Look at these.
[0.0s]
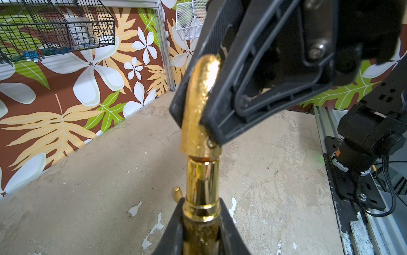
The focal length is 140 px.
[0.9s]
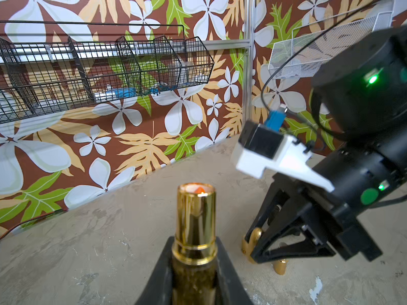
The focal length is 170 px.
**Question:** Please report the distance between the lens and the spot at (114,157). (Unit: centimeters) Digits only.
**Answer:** 57.0

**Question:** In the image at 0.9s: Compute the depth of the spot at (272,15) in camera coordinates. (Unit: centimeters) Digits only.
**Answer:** 69.0

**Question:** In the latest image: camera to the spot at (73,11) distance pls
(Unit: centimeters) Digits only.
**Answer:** 40.3

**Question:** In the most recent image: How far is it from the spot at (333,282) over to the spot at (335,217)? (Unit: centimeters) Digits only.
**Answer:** 24.6

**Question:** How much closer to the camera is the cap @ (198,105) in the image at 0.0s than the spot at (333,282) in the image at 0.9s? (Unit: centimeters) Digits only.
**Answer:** 24.0

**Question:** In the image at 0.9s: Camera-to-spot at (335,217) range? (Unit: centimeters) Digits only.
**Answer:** 14.4

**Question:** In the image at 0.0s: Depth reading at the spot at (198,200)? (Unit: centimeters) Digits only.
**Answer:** 6.8

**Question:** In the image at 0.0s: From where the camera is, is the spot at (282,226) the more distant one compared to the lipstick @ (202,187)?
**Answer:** Yep.

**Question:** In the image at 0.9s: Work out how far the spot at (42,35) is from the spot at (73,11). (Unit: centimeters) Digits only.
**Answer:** 9.3

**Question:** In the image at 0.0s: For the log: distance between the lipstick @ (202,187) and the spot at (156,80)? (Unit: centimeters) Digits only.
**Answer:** 81.7

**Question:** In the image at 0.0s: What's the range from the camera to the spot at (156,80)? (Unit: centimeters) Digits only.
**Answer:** 79.9

